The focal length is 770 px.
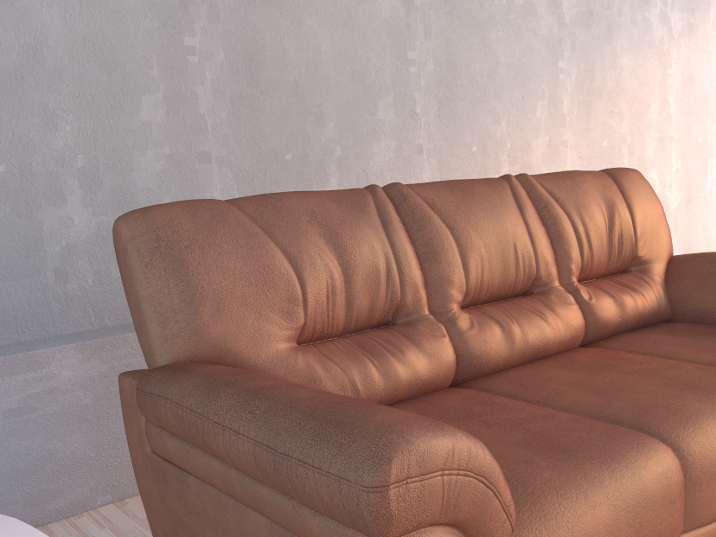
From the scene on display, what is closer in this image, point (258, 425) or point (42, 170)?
point (258, 425)

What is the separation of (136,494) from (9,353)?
24.4 inches

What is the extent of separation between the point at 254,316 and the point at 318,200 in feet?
1.30

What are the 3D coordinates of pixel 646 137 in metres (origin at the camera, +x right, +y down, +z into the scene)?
(1.68, -0.76, 4.53)

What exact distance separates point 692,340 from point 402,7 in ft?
6.01

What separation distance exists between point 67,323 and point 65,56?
0.84 metres

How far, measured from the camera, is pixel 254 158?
9.38ft

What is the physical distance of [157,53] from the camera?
2592 mm

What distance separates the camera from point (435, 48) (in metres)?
3.41

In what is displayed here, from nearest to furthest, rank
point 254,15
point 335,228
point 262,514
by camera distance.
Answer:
point 262,514, point 335,228, point 254,15

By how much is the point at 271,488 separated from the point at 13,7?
5.89ft

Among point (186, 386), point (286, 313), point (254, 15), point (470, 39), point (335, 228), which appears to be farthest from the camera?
point (470, 39)

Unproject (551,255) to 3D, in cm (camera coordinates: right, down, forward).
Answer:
(58, -4, 233)

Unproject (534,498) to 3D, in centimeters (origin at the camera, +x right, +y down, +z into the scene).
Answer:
(30, 39, 130)

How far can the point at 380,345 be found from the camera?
1853 mm

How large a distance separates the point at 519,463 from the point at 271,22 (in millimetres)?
2029

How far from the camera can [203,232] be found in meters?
1.68

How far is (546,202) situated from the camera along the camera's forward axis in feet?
7.96

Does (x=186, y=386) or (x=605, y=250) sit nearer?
(x=186, y=386)

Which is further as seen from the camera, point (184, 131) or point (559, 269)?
point (184, 131)

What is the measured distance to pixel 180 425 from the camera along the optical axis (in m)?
1.41

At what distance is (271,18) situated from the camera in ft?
9.41

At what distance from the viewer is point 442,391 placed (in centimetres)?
192
